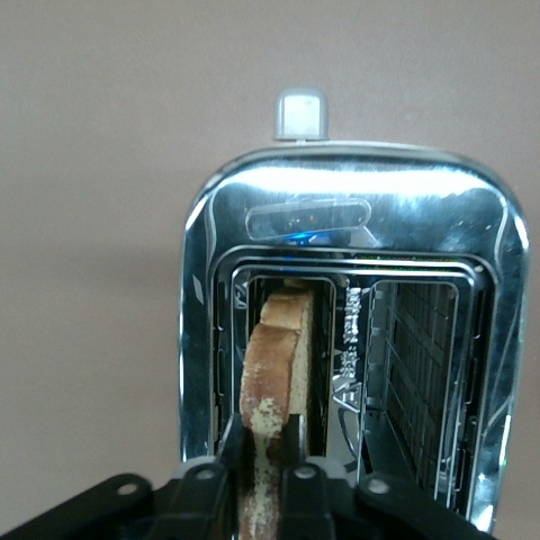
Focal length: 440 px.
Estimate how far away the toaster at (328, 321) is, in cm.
19.0
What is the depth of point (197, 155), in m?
0.351
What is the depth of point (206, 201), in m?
0.177
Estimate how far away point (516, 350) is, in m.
0.190
